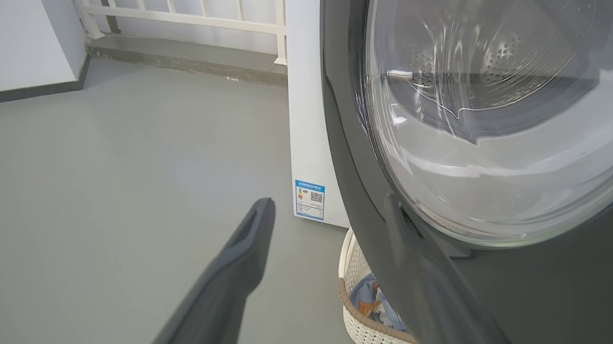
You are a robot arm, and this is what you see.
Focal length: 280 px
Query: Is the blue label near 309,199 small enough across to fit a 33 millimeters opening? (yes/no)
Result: no
